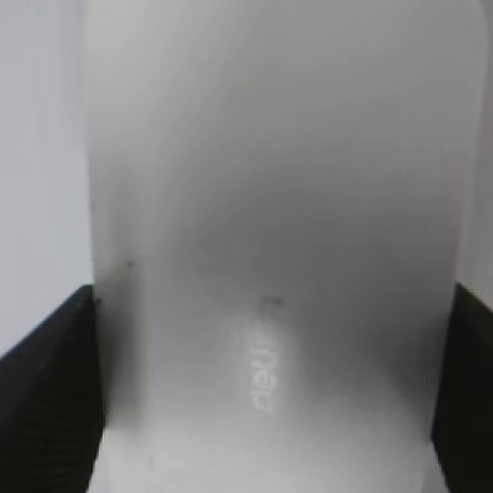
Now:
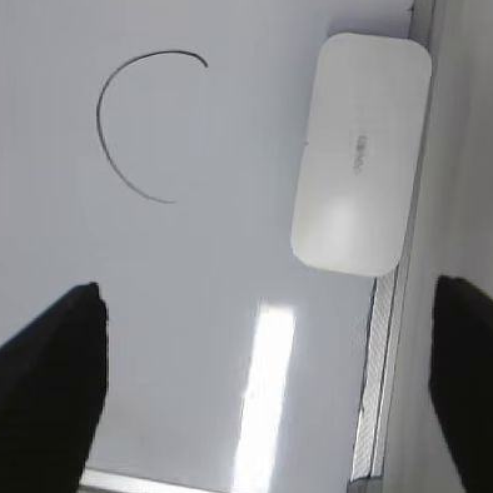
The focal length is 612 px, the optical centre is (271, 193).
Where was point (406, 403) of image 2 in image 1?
out of view
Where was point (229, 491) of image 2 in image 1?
out of view
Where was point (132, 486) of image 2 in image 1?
out of view
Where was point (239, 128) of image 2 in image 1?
[41, 138]
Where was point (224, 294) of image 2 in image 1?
hidden
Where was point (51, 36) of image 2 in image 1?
out of view
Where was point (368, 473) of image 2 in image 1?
out of view
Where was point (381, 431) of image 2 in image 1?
out of view
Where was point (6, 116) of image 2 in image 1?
out of view
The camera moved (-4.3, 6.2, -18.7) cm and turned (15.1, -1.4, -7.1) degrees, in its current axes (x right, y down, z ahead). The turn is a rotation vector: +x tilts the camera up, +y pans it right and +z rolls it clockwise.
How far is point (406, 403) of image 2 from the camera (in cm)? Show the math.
In image 1: out of view, so can't triangulate
Depth ≈ 36.2 cm
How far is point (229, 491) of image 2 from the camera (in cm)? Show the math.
In image 1: out of view, so can't triangulate
Depth ≈ 36.4 cm
